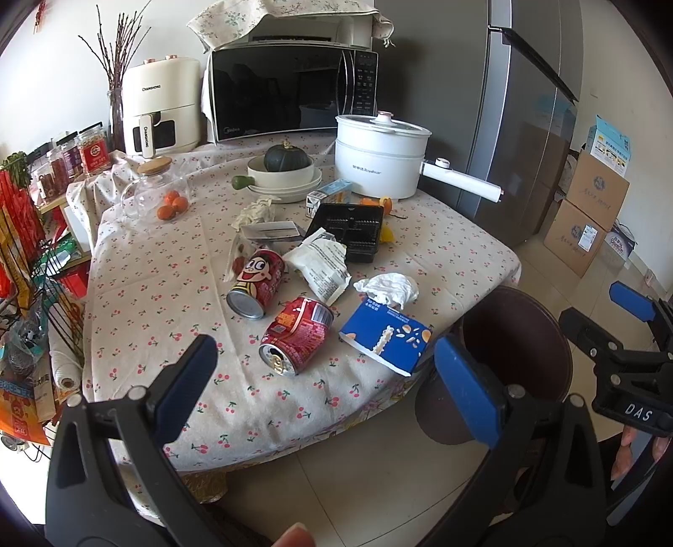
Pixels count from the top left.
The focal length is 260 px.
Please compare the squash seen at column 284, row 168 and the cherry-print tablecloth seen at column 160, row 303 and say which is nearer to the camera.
the cherry-print tablecloth
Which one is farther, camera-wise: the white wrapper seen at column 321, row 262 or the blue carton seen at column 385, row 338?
the white wrapper
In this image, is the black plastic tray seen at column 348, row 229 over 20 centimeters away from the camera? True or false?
true
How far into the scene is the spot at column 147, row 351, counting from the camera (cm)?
25.7 centimeters
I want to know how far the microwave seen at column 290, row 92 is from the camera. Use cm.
54.3 centimeters
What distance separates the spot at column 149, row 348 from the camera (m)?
0.260 meters
